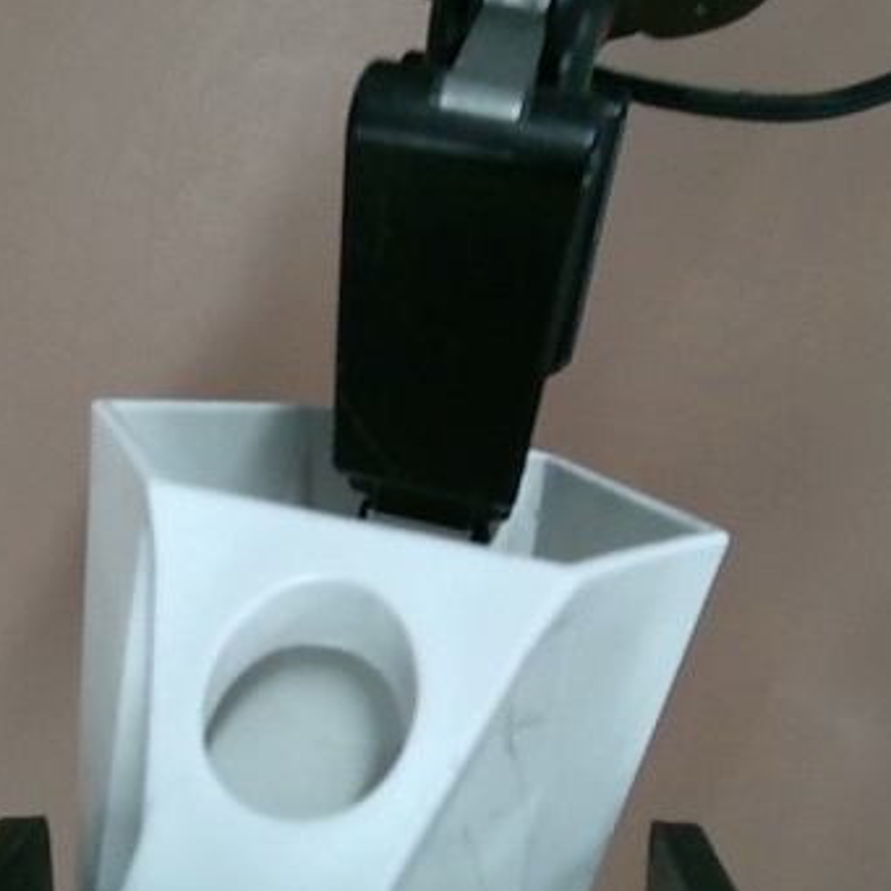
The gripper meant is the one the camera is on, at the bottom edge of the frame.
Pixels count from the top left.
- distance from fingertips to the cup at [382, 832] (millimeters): 38
